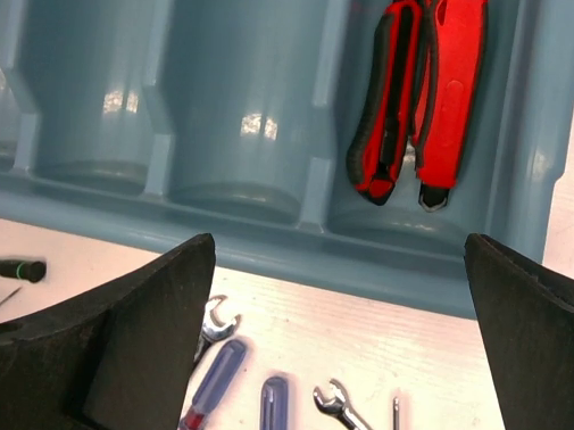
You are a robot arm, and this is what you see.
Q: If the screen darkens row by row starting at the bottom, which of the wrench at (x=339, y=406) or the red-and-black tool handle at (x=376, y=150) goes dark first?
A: the wrench
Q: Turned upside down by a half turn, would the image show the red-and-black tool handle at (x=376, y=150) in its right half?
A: no
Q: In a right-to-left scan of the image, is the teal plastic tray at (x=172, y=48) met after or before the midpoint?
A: after
